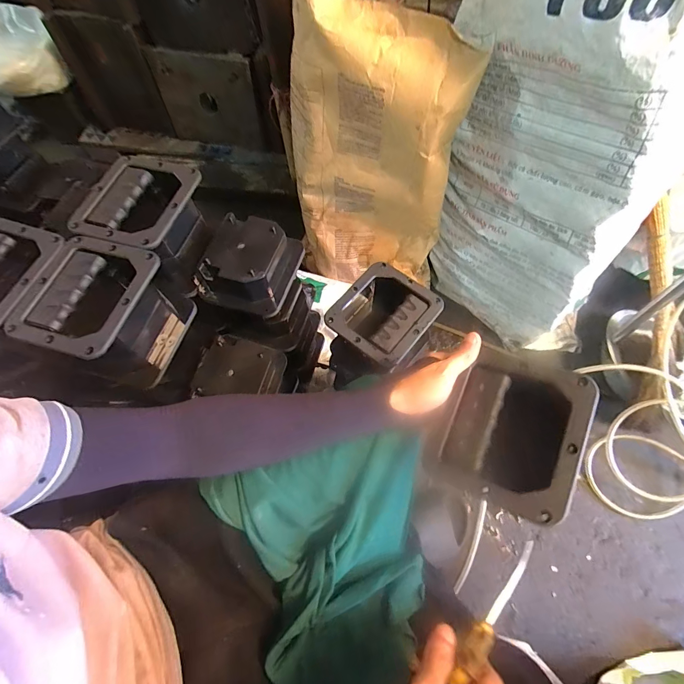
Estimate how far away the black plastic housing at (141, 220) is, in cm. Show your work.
Edge pixels: (68, 220), (195, 291)
True size ≈ 21.4 cm
Apparent size = √((195 - 68)² + (291 - 220)²) = 145 px
Focal length ≈ 360 px
Depth = focal length × true size / apparent size = 360 × 21.4 / 145 = 53.1 cm
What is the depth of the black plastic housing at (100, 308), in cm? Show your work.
Edge pixels: (35, 278), (182, 342)
True size ≈ 21.5 cm
Apparent size = √((182 - 35)² + (342 - 278)²) = 160 px
Depth = focal length × true size / apparent size = 360 × 21.5 / 160 = 48.4 cm
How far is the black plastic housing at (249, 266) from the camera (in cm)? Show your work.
Edge pixels: (268, 219), (231, 310)
True size ≈ 15.2 cm
Apparent size = √((268 - 231)² + (310 - 219)²) = 98 px
Depth = focal length × true size / apparent size = 360 × 15.2 / 98 = 55.8 cm
